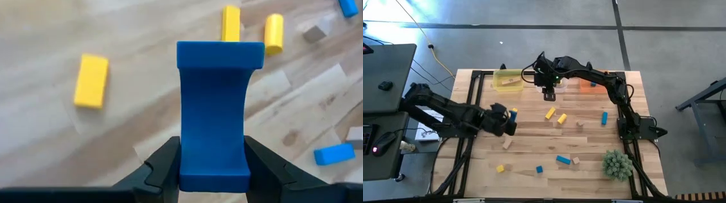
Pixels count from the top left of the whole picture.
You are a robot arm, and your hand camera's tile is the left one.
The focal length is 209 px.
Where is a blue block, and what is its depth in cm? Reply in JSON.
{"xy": [217, 116], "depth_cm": 9.4}
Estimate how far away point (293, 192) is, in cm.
5.6
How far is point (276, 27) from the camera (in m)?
0.339
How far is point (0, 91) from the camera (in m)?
0.221
